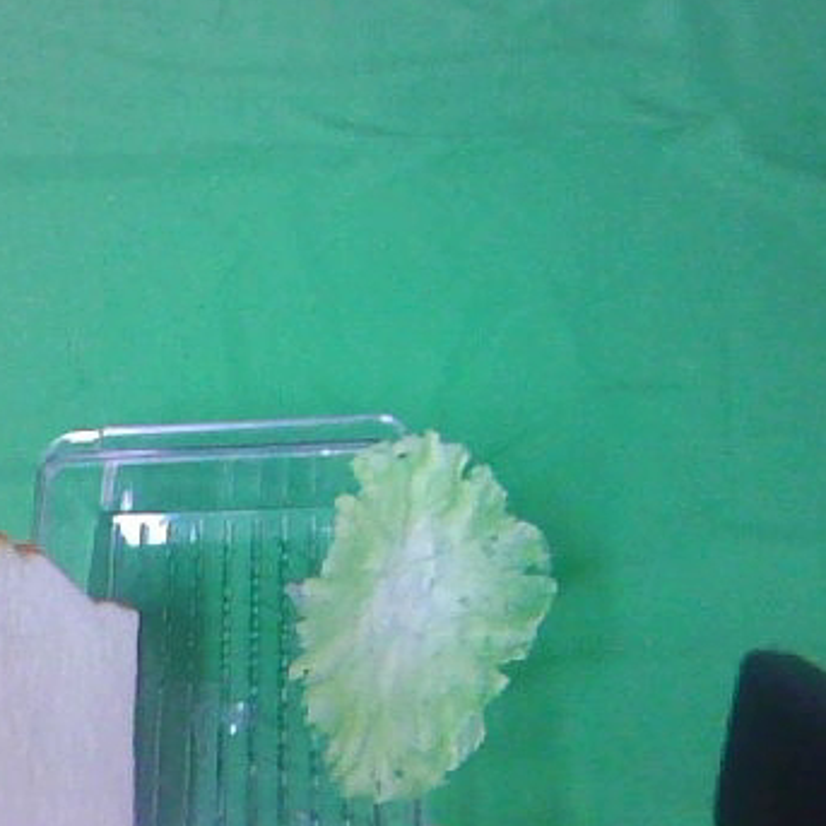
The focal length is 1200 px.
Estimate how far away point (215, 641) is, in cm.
44.2
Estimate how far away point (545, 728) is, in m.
0.412
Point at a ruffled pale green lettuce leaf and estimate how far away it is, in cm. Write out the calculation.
Pixel: (429, 593)
Opposite edges: (332, 772), (484, 468)
Size in the image = sqrt((484 - 332)^2 + (772 - 468)^2) = 340 px
True size ≈ 11.2 cm
Depth = focal length * true size / size in the image = 1200 * 11.2 / 340 = 39.5 cm
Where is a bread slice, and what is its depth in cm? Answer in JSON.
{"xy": [6, 668], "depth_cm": 33.7}
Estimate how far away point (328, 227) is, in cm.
51.5
